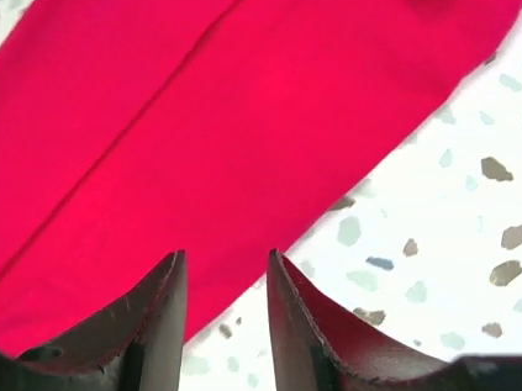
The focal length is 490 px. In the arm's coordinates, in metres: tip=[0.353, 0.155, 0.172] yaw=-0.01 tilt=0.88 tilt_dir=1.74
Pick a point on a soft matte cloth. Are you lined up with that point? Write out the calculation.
Soft matte cloth: pixel (221, 62)
Going straight down, the gripper lands at: (280, 230)
Offset right in the picture ≈ -0.037 m
Offset up in the picture ≈ 0.106 m
Picture right, in the arm's axes = (cos(yaw), sin(yaw)) = (cos(-0.01), sin(-0.01)) = (1.000, -0.010)
Picture up, in the arm's axes = (-sin(yaw), cos(yaw)) = (0.010, 1.000)
Move = offset right * picture right + offset up * picture up = -0.037 * (1.000, -0.010) + 0.106 * (0.010, 1.000) = (-0.036, 0.106) m
New position = tip + move = (0.353, 0.155) + (-0.036, 0.106) = (0.317, 0.261) m
Length of the move = sqrt((-0.036)^2 + 0.106^2) = 0.112 m
Lined up (within 0.02 m)? 0.112 >= 0.02, so no
